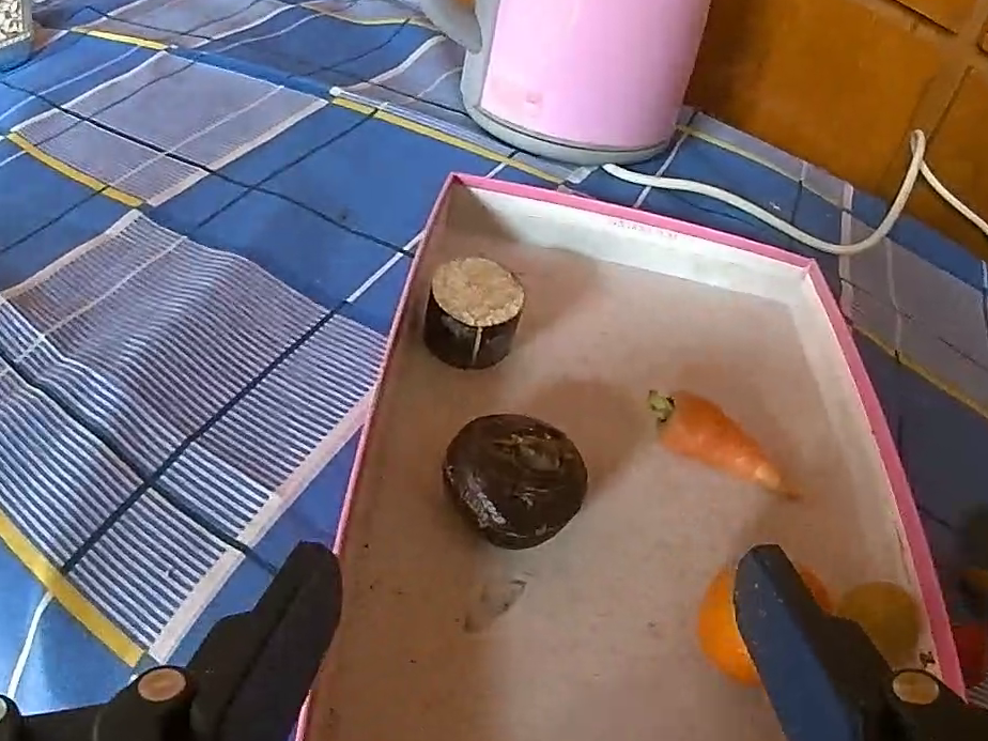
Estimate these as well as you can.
Query: Flicking between left and right images of a stereo camera here, which would appear to jump less: the carrot or the pink kettle?
Result: The pink kettle.
Query: To swap the yellow fruit at x=882, y=606 and the pink kettle, which way should someone at the camera slide the pink kettle, right or left?
Result: Right.
Query: Would shifting the pink kettle a little to the left in the picture bring it closer to the yellow fruit at x=882, y=606 there?
Result: No.
Query: Suppose someone insists the dark round fruit at x=514, y=476 is not farther from the camera than the pink kettle. Are they wrong or right?
Result: Right.
Query: Shifting my gaze from the dark round fruit at x=514, y=476 to the carrot in this shot, do my eyes move right or left?
Result: Right.
Query: With image rows numbered from the top starting at zero, is the row number of the dark round fruit at x=514, y=476 smaller than that of the yellow fruit at x=882, y=606?
Result: Yes.
